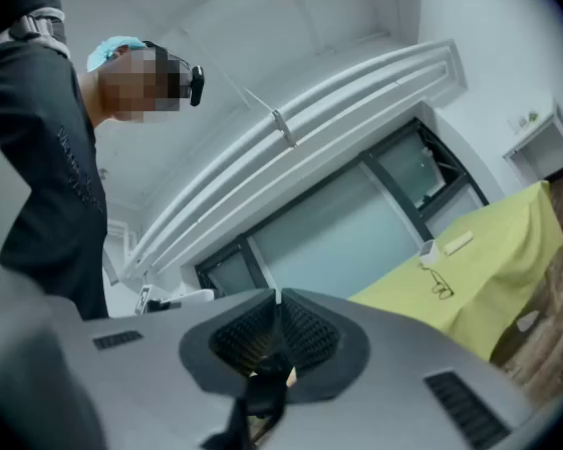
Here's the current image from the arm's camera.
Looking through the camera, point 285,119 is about 0.89 meters away.
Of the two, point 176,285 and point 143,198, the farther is point 143,198.
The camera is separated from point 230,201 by 1.43 meters.
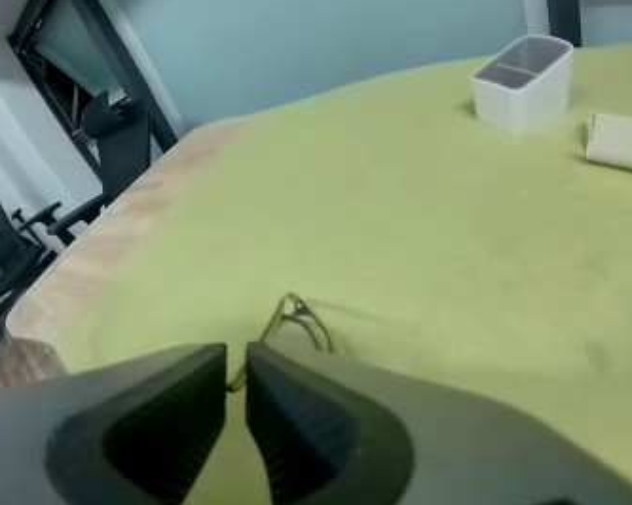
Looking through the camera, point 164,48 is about 0.91 meters away.
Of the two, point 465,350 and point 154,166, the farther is point 154,166.
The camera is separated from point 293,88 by 0.98 meters.
